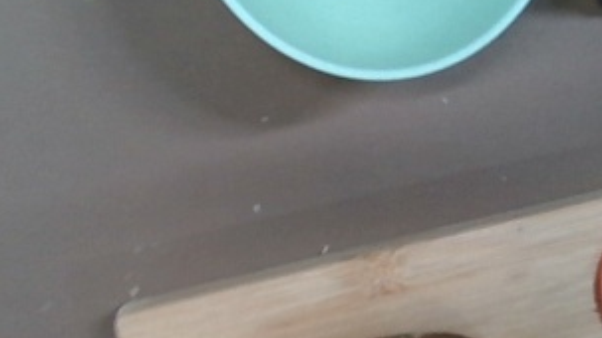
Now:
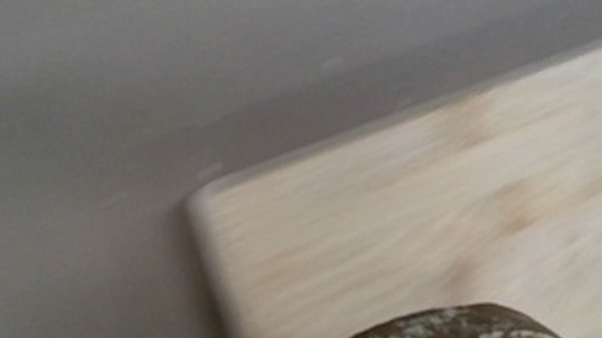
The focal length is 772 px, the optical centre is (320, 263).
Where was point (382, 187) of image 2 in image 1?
[288, 325]
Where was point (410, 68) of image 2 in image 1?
[335, 218]
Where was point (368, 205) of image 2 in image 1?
out of view
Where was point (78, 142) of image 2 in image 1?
[20, 258]
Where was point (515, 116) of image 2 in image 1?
[432, 272]
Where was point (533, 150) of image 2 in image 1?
[450, 304]
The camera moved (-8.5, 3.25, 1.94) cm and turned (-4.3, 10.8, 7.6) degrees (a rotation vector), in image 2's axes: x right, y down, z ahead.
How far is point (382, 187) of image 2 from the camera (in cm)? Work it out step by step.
Same point in image 1: (288, 325)
Lens distortion: small
With the camera's turn undone = (288, 325) rotated by (4.3, -10.8, -7.6) degrees = (145, 281)
Parallax in x = 145 - 382 = -237 px
Pixels from centre = 145 - 320 = -175 px
Depth = (focal length * move right - pixels from centre * move ahead) / parallax = (772 * (-8.5) - (-175) * 1.94) / (-237) = (-6562 - (-339.5)) / (-237) = -6222.5 / (-237) = 26.3 cm
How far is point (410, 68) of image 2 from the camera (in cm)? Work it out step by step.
Same point in image 1: (335, 218)
Lens distortion: small
With the camera's turn undone = (335, 218) rotated by (4.3, -10.8, -7.6) degrees = (178, 167)
Parallax in x = 178 - 410 = -232 px
Pixels from centre = 178 - 320 = -142 px
Depth = (focal length * move right - pixels from centre * move ahead) / parallax = (772 * (-8.5) - (-142) * 1.94) / (-232) = (-6562 - (-275.48)) / (-232) = -6286.52 / (-232) = 27.1 cm
